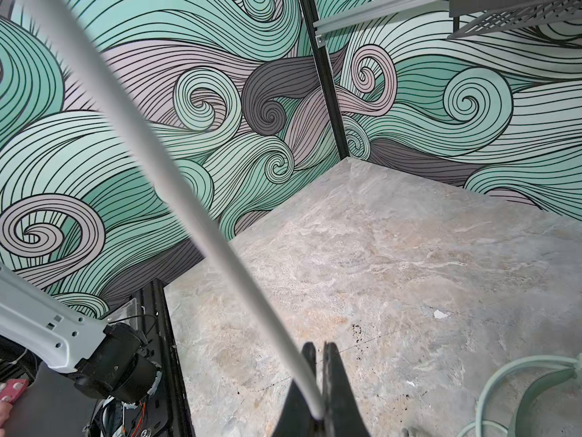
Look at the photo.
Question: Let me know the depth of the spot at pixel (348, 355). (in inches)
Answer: 16 in.

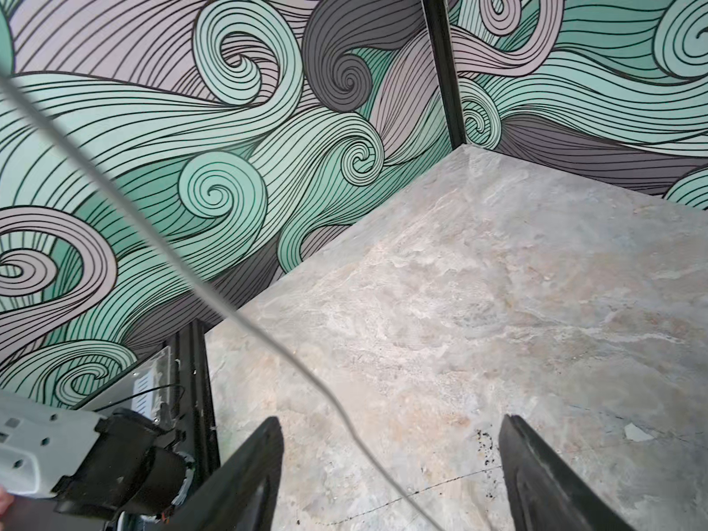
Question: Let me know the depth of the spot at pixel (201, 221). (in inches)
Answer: 24 in.

